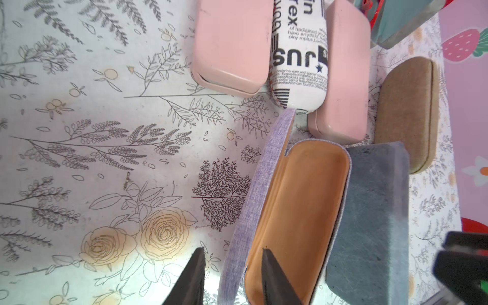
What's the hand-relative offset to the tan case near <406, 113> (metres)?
Right: 0.227 m; up: 0.033 m; forward: 0.168 m

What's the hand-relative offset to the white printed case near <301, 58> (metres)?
Right: 0.062 m; up: 0.094 m; forward: 0.129 m

